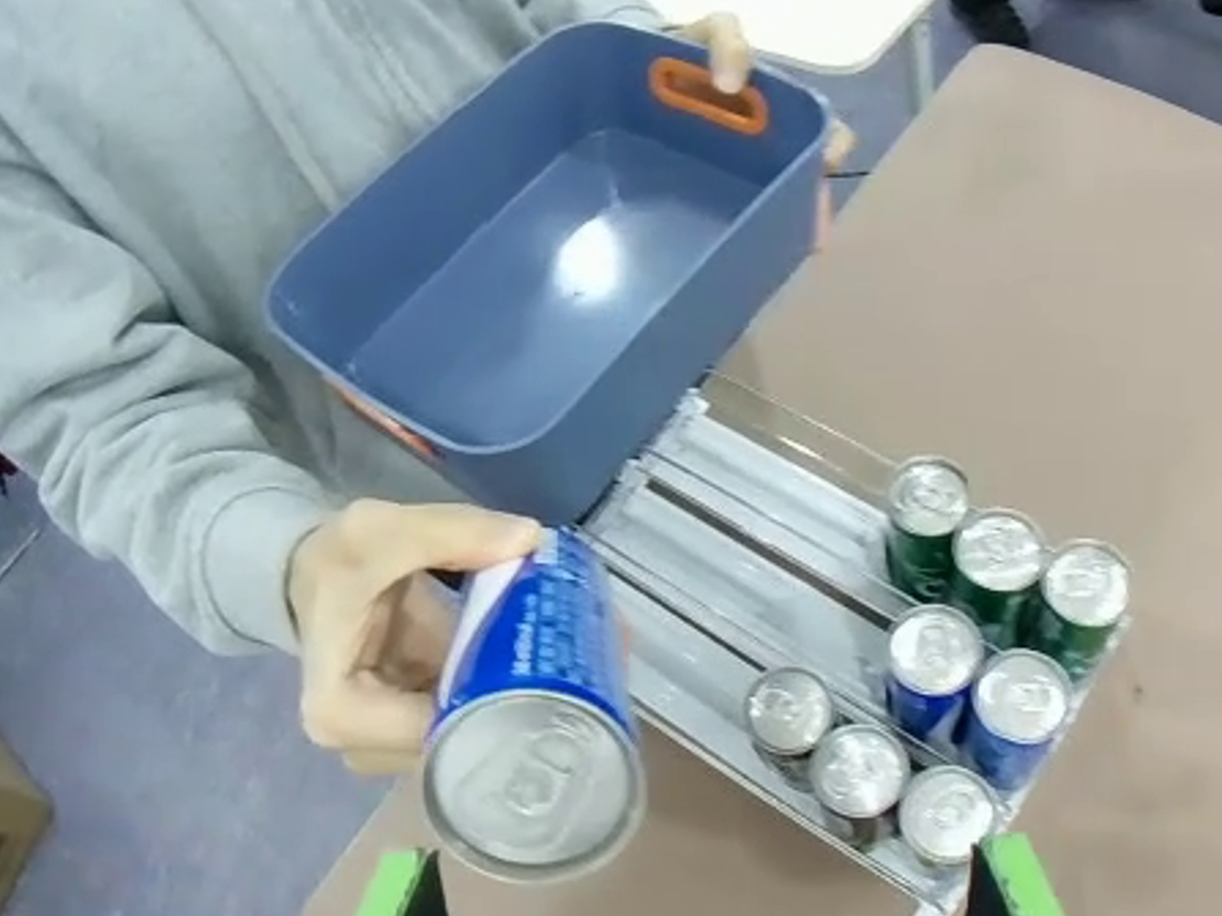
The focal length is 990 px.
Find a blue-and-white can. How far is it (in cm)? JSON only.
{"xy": [933, 643], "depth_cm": 52.2}
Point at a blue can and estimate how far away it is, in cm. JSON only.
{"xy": [531, 750], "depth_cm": 21.6}
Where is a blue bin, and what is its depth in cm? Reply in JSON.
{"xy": [520, 299], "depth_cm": 54.4}
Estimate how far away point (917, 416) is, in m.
0.742
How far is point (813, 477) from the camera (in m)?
0.730
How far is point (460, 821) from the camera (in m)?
0.212
